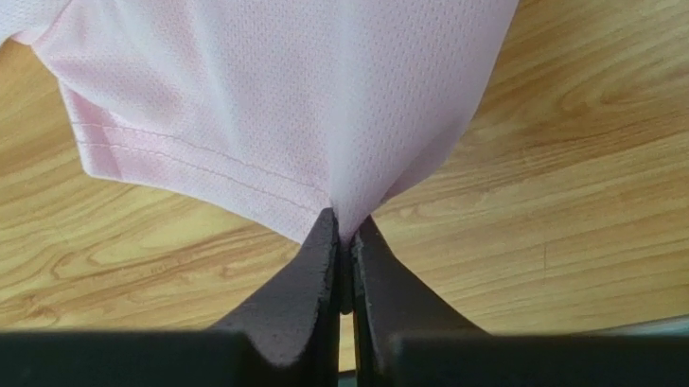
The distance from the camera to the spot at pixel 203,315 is 25 centimetres.
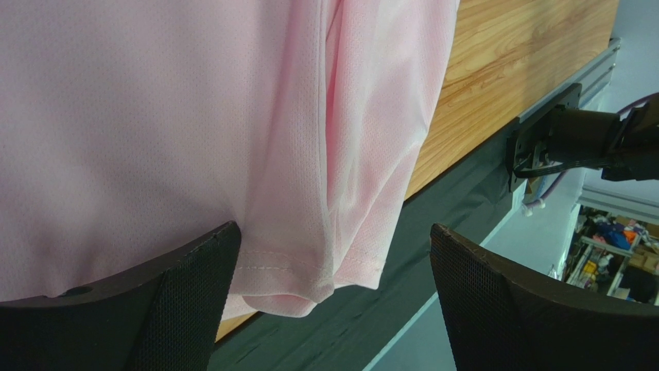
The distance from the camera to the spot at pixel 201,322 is 11 centimetres.
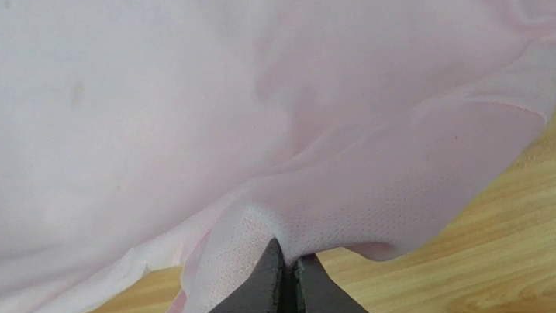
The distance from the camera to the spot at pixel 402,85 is 27 centimetres.
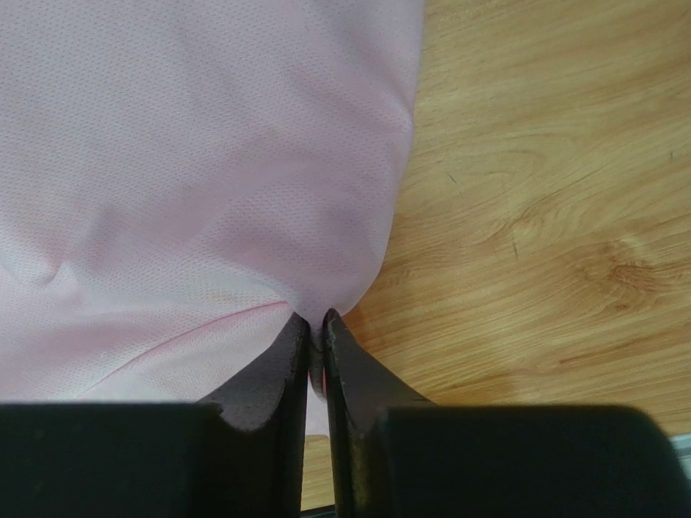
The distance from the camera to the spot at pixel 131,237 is 17 centimetres.
